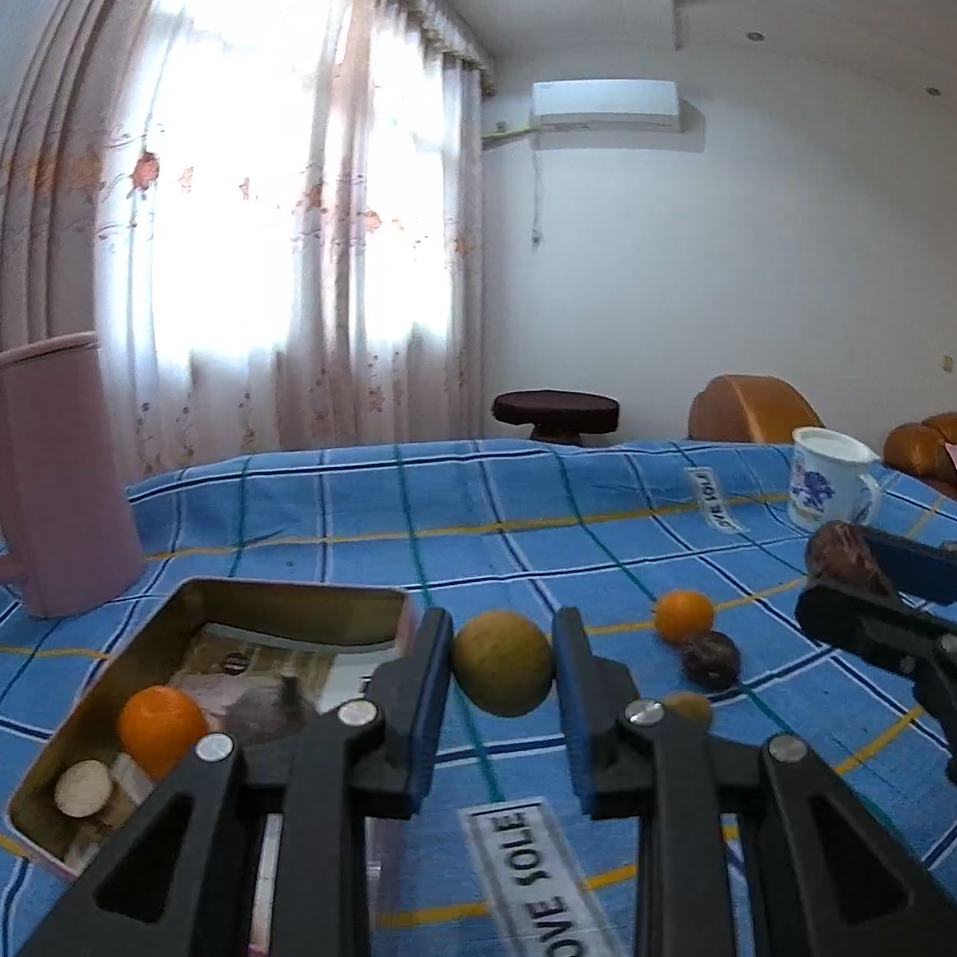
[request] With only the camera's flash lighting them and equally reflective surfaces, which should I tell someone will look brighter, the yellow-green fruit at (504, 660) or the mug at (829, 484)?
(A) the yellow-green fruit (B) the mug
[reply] A
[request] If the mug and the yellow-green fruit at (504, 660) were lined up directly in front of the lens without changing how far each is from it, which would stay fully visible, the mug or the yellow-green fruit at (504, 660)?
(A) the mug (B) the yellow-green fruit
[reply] B
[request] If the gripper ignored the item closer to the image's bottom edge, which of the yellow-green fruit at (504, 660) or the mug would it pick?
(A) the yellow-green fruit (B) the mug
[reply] B
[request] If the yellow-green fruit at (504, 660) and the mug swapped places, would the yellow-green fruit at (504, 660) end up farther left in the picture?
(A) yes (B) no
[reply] B
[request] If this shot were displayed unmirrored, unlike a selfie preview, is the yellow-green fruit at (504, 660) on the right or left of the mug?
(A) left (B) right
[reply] A
